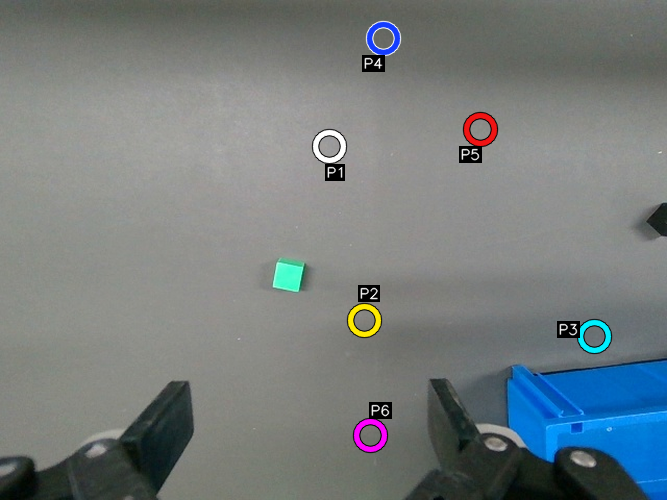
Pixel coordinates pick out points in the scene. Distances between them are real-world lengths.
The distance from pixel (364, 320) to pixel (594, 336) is 349 mm.
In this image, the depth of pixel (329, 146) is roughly 554 mm.
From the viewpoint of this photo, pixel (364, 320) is 592 mm away.
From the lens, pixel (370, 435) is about 619 mm away.
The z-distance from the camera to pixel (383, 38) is 535 mm.
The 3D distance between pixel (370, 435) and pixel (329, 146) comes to 437 mm.
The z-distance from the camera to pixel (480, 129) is 555 mm.
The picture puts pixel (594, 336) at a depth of 602 mm.
